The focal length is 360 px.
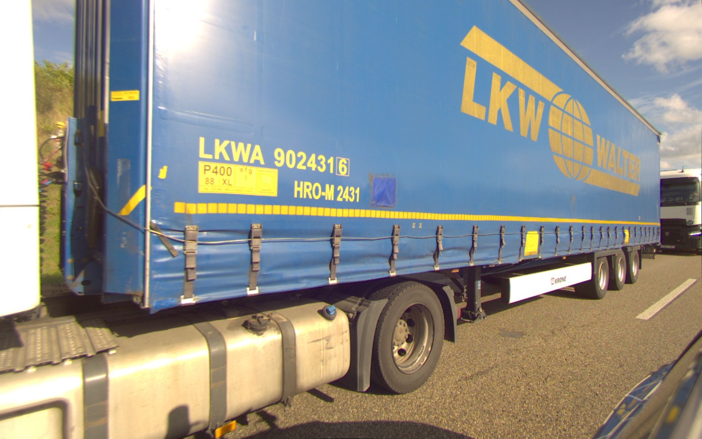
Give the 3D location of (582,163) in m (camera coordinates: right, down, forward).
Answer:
(3.86, -0.81, 5.93)

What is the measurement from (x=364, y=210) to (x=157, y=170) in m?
1.52

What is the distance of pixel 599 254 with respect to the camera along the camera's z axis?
257 inches

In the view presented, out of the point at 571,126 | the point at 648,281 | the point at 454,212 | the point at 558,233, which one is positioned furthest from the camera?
the point at 648,281

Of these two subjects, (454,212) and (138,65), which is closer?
(138,65)

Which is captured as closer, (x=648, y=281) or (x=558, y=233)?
(x=558, y=233)

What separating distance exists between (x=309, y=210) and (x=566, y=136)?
4.88 metres

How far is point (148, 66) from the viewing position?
5.84ft

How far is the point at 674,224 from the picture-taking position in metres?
16.3

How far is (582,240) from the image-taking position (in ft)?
19.1

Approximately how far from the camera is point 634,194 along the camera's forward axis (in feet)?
26.6

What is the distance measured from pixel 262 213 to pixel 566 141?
5.20 m

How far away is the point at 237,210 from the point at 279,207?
34 centimetres

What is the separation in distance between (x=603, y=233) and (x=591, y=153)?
4.99ft

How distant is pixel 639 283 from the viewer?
8.51 m

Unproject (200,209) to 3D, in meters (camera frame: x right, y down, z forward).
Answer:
(-0.76, -0.03, 1.88)

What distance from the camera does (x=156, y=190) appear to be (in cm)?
177

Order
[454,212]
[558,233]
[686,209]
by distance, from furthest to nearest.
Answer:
[686,209], [558,233], [454,212]

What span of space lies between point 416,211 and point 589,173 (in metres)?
4.68

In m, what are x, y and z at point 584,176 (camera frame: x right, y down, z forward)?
(3.93, -0.61, 5.99)

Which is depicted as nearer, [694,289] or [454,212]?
[454,212]

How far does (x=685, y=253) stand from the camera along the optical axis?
16.2 metres

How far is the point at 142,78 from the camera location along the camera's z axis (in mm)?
1808
